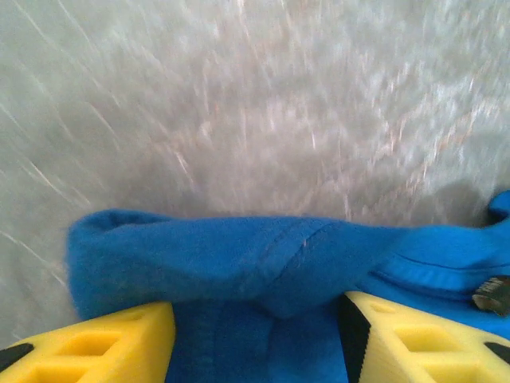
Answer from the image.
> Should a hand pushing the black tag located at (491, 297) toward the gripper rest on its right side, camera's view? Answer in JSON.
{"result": "yes"}
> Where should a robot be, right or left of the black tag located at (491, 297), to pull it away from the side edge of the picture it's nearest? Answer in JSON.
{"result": "left"}
